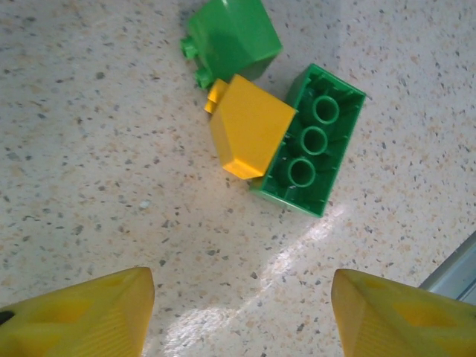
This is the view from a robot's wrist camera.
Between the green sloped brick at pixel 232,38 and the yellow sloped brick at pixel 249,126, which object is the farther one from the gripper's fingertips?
The green sloped brick.
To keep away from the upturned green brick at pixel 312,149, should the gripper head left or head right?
Left.
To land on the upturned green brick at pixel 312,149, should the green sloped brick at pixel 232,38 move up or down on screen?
Down.
